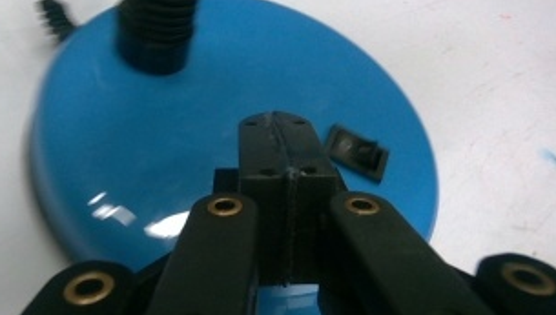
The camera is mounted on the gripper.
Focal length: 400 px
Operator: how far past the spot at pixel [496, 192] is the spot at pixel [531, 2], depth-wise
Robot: About 15.0 cm.
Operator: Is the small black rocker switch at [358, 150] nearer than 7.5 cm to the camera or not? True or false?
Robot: False.
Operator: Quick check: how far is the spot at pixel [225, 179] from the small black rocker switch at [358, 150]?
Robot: About 5.6 cm.
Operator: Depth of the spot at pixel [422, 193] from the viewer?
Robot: About 13.5 cm.
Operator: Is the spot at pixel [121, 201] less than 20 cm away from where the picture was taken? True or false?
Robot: True.
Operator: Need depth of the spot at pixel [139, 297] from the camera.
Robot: About 5.8 cm.
